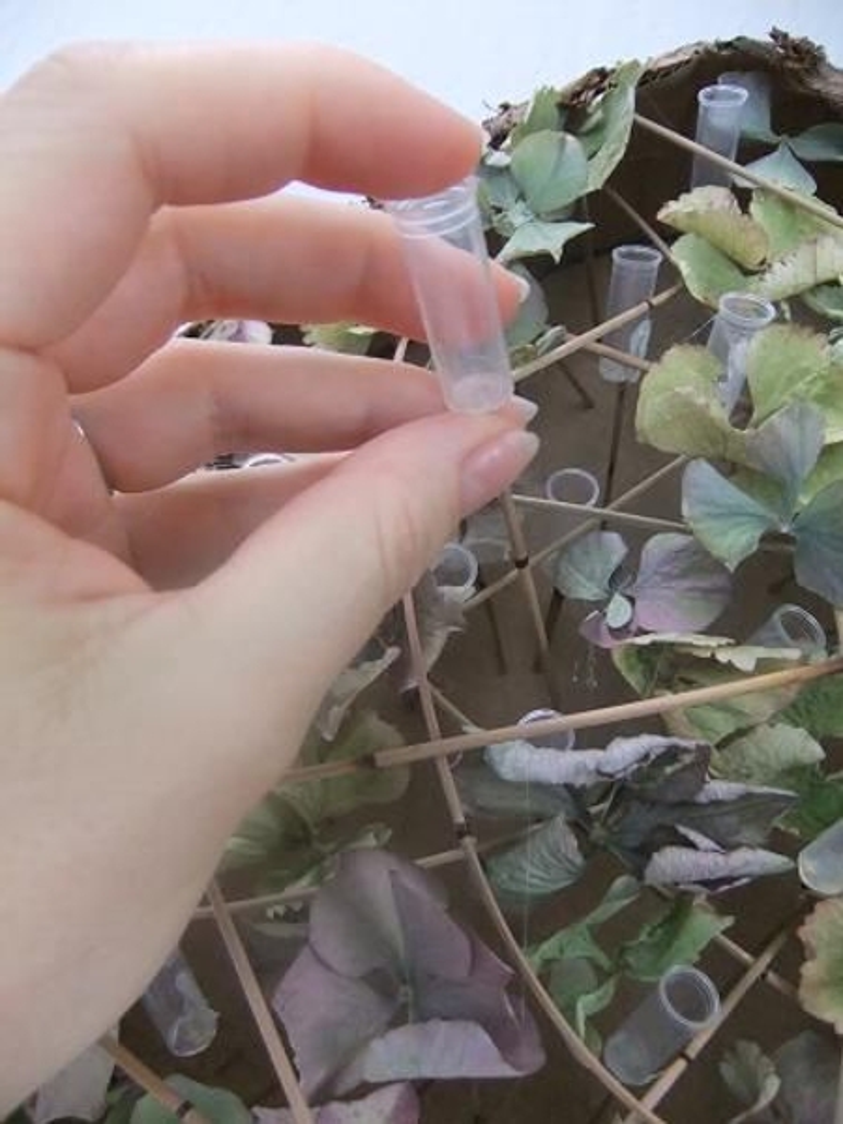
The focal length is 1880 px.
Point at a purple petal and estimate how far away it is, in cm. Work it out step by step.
Pixel: (326, 1018)
Endpoints: (310, 948), (338, 1068)
Size in pixels = sqrt((338 - 310)**2 + (1068 - 948)**2) = 123 px
Real size ~ 2.0 cm
Depth = focal length * real size / size in pixels = 1880 * 2.0 / 123 = 30.6 cm
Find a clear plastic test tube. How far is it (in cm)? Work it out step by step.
Pixel: (456, 295)
Endpoints: (433, 195), (482, 411)
Size in pixels = sqrt((482 - 433)**2 + (411 - 195)**2) = 221 px
Real size ~ 3.7 cm
Depth = focal length * real size / size in pixels = 1880 * 3.7 / 221 = 31.5 cm
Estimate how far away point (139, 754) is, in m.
0.267
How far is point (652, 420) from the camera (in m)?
0.347
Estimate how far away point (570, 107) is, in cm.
40.8
